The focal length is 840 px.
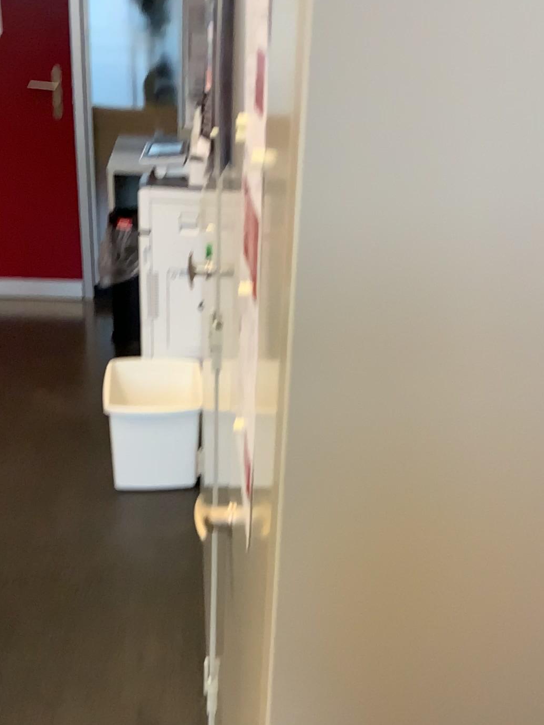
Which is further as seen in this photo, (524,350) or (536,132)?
(524,350)

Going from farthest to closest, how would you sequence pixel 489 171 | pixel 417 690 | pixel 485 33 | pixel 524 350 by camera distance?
1. pixel 417 690
2. pixel 524 350
3. pixel 489 171
4. pixel 485 33

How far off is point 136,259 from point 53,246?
0.79 meters

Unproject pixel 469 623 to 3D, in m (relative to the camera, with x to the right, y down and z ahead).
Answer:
(0.11, 0.15, 0.48)

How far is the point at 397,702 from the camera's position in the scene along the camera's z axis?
50cm

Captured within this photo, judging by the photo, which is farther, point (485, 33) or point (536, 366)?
point (536, 366)

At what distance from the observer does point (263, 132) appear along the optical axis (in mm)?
514

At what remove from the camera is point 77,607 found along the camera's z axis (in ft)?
7.20

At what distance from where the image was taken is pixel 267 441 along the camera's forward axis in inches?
20.5

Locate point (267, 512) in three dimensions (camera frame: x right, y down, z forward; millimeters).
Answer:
(-3, 96, 534)

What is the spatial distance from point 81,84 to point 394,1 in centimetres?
412

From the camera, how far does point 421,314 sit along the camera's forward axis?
41cm

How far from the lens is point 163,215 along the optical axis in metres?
3.31

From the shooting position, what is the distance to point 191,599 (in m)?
2.23

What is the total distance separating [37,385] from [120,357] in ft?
1.24

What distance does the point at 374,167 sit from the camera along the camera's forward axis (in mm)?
376

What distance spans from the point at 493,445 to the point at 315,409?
10 cm

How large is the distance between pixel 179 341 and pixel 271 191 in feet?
8.59

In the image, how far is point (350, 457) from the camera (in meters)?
0.43

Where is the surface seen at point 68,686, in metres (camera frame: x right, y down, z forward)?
(-0.47, 0.76, 1.94)

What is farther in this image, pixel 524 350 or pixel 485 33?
pixel 524 350

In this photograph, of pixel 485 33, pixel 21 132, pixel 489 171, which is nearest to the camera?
pixel 485 33

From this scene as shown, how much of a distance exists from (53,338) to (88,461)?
3.77ft
